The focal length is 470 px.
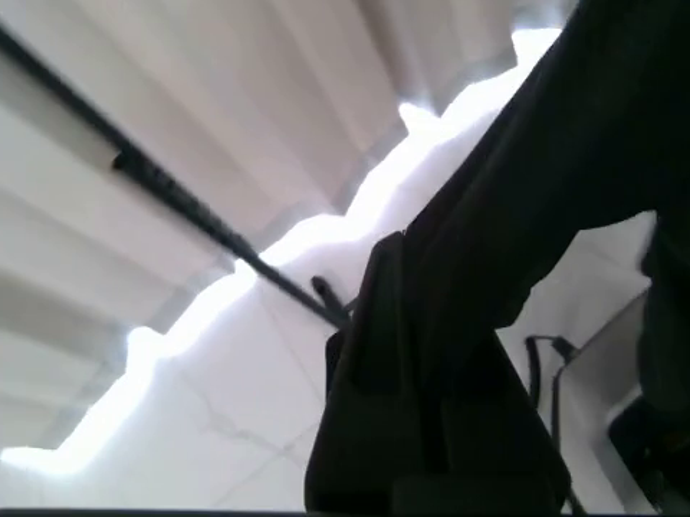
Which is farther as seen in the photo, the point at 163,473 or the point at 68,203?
the point at 163,473

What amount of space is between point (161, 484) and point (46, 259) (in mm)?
577

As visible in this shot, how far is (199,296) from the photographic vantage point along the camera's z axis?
1271 mm

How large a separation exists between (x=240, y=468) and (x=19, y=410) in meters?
0.58

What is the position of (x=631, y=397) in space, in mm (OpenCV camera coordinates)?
(420, 203, 657)

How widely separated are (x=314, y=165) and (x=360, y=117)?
0.538 ft

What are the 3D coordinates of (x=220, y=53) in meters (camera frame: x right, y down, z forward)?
(-0.231, -0.383, 0.886)

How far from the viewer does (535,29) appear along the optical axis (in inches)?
48.97

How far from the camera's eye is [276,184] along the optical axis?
1.16 m

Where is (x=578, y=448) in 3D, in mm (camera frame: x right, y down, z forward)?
(339, 277, 656)

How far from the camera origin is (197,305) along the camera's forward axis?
127.7 cm

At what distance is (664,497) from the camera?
0.62 meters

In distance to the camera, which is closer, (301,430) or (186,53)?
(186,53)

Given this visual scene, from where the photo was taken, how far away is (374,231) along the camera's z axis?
121.4 cm

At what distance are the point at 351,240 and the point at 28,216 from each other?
0.69 meters

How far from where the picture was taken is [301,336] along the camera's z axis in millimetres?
1156

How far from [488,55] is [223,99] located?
2.266ft

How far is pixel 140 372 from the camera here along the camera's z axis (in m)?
1.26

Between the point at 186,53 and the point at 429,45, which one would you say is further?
the point at 429,45

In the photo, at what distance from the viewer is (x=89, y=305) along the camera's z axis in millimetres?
1111

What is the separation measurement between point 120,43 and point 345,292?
69.5cm
